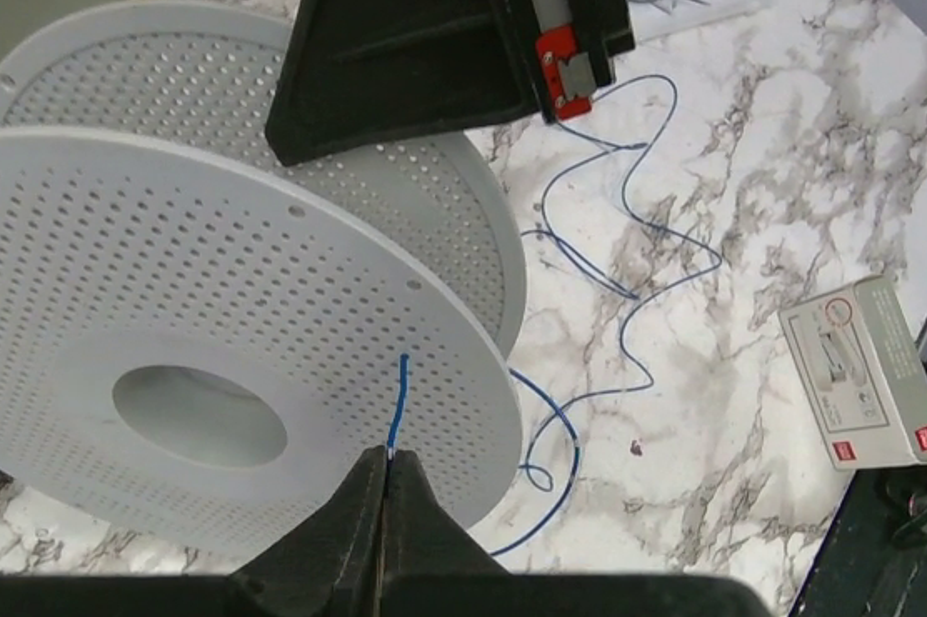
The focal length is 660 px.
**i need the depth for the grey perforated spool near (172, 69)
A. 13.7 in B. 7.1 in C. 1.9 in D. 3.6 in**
B

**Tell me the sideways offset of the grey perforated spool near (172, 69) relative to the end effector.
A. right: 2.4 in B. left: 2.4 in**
B

